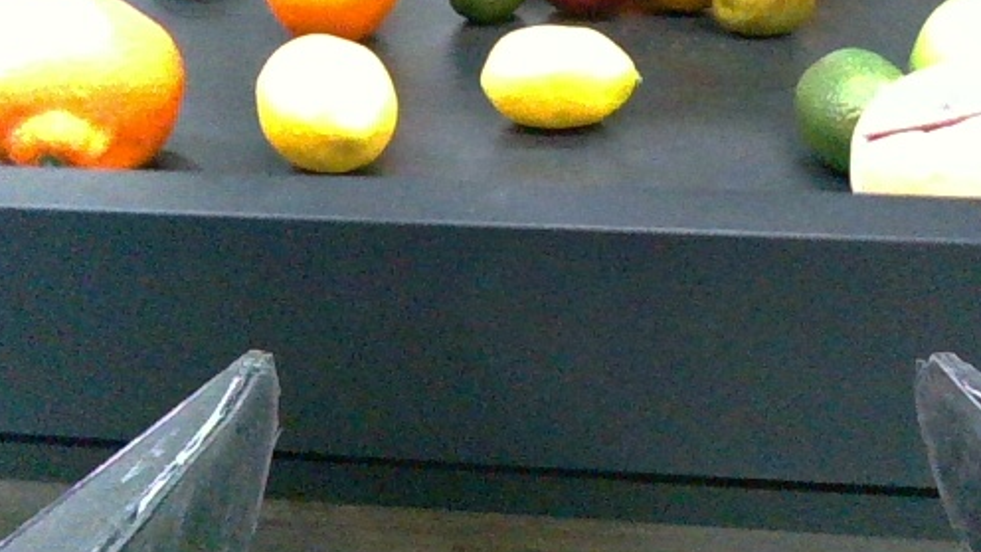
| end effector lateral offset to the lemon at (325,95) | left: 10.1 cm |
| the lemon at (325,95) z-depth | 36.0 cm |
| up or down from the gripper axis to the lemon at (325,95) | down |
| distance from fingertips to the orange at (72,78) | 31.3 cm |
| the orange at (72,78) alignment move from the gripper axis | left: 20.0 cm / down: 4.9 cm |
